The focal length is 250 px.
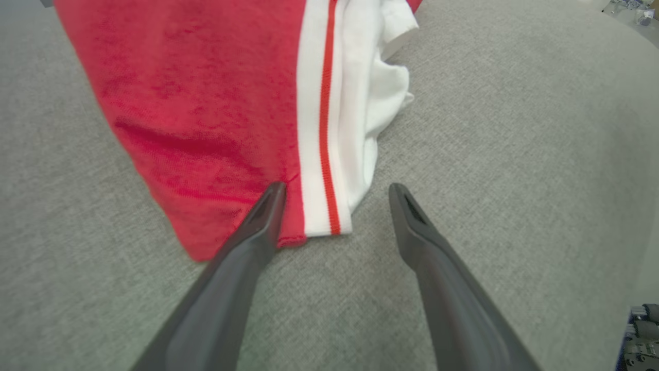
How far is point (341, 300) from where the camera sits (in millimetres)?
87

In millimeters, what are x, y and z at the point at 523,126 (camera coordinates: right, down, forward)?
(118, -31, 149)

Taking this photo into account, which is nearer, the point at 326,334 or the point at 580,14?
the point at 326,334

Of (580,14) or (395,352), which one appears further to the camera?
(580,14)

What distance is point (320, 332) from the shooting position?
82mm

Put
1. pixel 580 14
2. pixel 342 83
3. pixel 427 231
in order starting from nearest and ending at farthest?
pixel 427 231 → pixel 342 83 → pixel 580 14

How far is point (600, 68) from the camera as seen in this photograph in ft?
0.686

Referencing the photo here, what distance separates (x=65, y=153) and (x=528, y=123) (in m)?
0.243

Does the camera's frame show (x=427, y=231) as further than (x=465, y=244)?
No

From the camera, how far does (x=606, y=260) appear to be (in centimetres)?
11.2

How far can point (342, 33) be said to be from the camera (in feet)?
0.343

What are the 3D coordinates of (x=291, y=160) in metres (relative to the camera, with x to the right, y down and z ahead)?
(-0.015, -0.007, 0.100)

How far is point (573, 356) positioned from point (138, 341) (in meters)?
0.154

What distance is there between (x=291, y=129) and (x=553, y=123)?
0.169m

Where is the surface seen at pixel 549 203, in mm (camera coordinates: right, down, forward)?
(112, 13, 123)

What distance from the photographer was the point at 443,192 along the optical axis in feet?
0.381

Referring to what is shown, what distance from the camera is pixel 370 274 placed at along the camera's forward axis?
93 mm

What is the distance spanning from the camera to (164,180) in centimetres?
9.2

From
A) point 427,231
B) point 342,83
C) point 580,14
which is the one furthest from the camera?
point 580,14

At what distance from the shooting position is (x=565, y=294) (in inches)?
3.99

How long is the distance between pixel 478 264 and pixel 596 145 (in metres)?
0.134

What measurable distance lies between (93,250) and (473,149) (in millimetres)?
171

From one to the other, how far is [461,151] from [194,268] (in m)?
0.132
